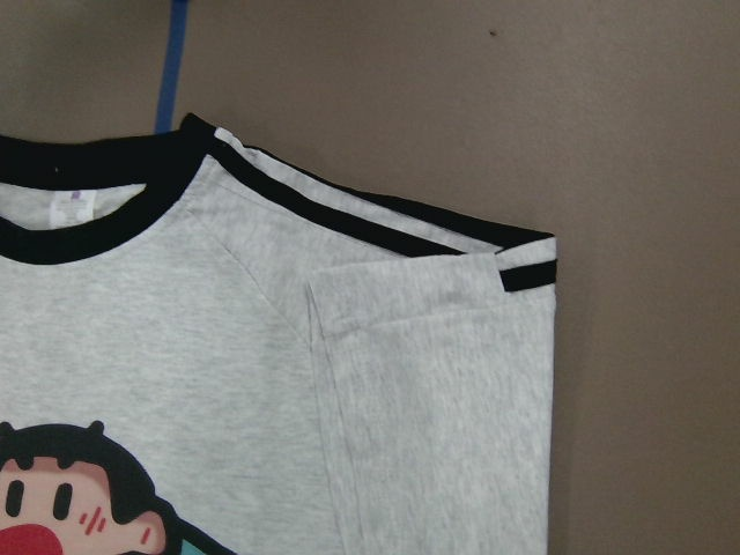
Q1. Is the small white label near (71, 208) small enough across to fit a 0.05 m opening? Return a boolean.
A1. True

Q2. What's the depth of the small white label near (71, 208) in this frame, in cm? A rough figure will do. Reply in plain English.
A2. From the viewpoint of this photo, the small white label near (71, 208) is 31 cm away.

